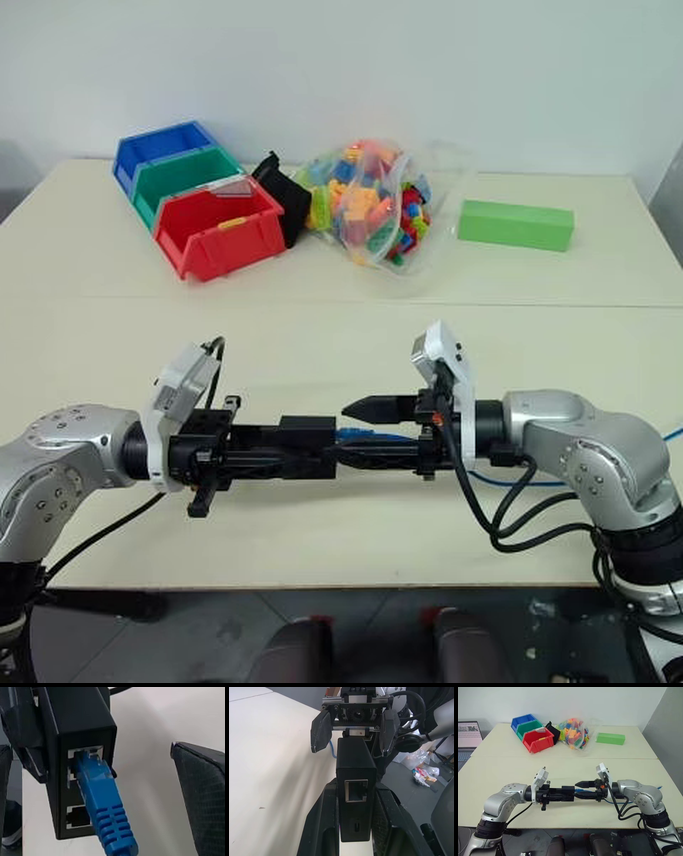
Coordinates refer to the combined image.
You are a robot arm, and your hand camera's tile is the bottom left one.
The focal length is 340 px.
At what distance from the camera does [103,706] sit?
11.7 centimetres

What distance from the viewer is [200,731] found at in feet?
0.905

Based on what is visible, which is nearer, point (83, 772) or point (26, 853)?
point (83, 772)

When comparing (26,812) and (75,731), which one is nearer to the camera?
(75,731)

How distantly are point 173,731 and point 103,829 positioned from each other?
0.203 metres

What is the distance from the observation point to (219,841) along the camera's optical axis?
0.271 ft

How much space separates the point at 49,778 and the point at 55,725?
2.7 cm

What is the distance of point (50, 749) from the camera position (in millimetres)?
117

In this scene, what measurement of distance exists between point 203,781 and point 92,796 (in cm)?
3.1

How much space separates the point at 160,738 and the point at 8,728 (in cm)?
17.6

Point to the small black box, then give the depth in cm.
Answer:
[76,740], 10.7 cm

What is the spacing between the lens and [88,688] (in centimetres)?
12.2

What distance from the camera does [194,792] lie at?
9.9 centimetres

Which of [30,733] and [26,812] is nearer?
[30,733]

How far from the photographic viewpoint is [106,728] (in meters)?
0.109

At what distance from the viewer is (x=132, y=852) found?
9.4 centimetres

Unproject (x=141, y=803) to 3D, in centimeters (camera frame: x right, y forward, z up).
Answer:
(2.0, 25.1, -2.2)

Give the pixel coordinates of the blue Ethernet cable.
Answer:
(109,826)

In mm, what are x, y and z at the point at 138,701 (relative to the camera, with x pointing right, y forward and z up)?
(24, 322, 67)
